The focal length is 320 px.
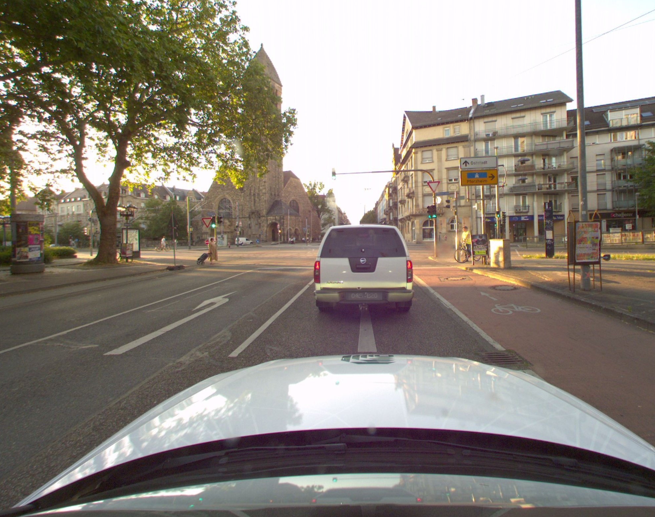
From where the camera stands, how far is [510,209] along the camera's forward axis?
1688 inches

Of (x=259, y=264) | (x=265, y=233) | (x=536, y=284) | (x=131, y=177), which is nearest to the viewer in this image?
(x=536, y=284)

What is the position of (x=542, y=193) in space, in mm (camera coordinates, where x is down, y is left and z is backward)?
(-9042, -30375, -41408)

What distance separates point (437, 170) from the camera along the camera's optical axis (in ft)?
156

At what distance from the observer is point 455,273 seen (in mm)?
11320

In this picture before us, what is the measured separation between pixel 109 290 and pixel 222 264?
8647 mm

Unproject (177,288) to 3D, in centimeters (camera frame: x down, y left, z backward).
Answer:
(92, 475, -1113)

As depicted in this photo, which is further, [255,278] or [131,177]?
[131,177]

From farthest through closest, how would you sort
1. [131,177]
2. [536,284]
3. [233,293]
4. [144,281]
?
[131,177], [144,281], [233,293], [536,284]

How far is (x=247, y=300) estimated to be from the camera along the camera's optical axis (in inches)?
318

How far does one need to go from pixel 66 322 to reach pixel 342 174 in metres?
17.2

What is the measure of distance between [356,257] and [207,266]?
16434 mm

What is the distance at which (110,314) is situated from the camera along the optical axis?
7567 millimetres

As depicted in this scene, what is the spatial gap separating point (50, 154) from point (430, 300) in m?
28.3

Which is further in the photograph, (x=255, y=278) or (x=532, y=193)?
(x=532, y=193)

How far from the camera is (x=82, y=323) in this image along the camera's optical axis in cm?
692

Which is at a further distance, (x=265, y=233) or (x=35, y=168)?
(x=265, y=233)

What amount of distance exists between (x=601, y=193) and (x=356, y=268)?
52.3m

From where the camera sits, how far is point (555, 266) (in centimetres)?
1036

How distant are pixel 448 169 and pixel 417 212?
7935mm

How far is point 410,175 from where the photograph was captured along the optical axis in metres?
54.1

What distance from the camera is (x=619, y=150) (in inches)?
1520

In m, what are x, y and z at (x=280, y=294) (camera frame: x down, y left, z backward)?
(0.90, 1.17, -8.69)
